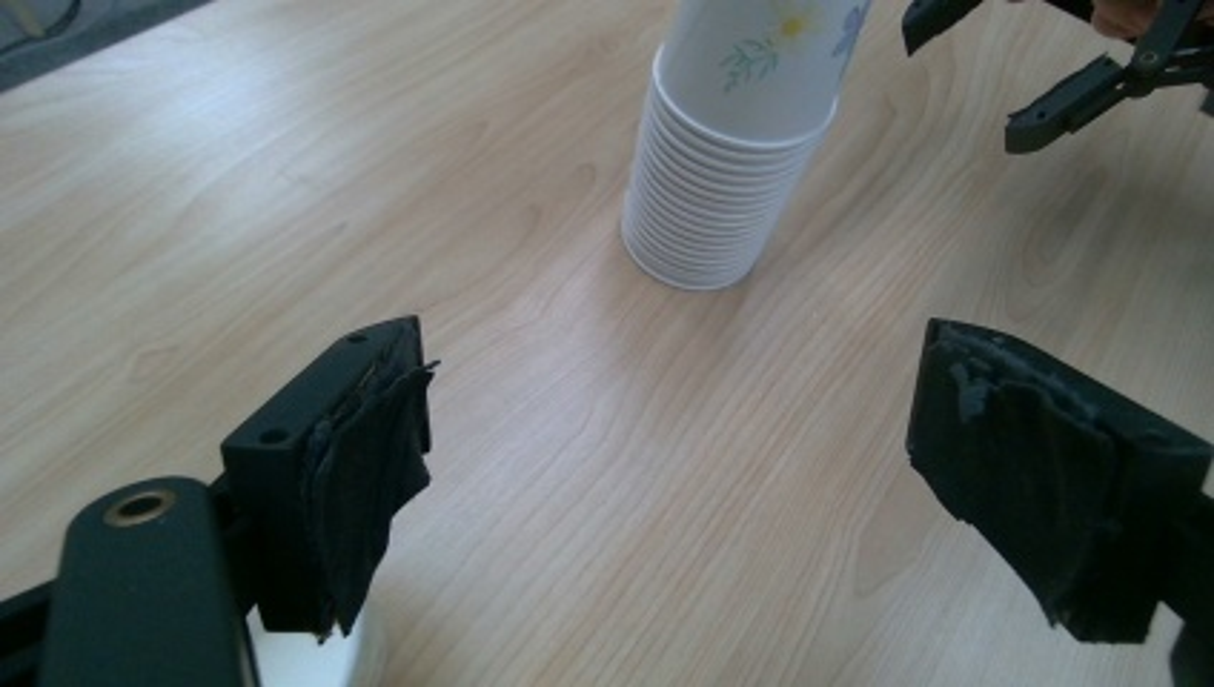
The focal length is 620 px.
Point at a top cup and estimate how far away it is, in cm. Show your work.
Location: (757, 52)
Endpoints: (657, 74), (843, 74)
Apparent size = 843 - 657 = 186 px
True size ≈ 6.5 cm
Distance from the camera = focal length * true size / apparent size = 620 * 6.5 / 186 = 21.7 cm
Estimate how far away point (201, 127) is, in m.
0.322
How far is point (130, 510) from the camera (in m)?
0.064
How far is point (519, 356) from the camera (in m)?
0.278
